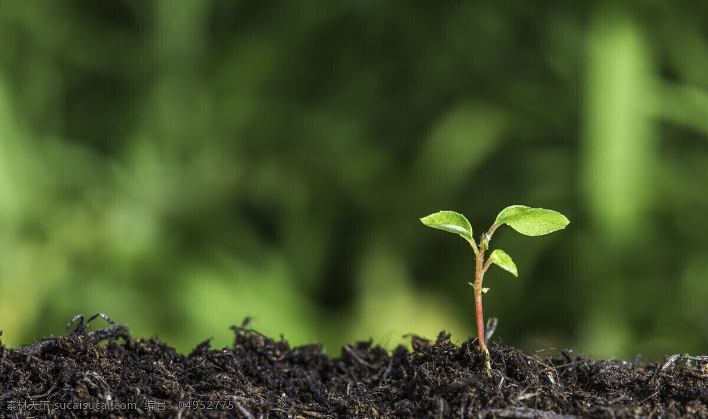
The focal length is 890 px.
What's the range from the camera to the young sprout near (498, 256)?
About 24.4 centimeters.

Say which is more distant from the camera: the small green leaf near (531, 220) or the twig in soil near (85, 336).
The twig in soil.

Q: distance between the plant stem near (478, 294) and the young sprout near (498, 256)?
About 1.4 centimeters.

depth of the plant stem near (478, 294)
About 25.2 centimeters.

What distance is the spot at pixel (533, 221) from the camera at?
About 24.4 centimeters.

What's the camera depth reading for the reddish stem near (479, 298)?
About 25.3 centimeters.

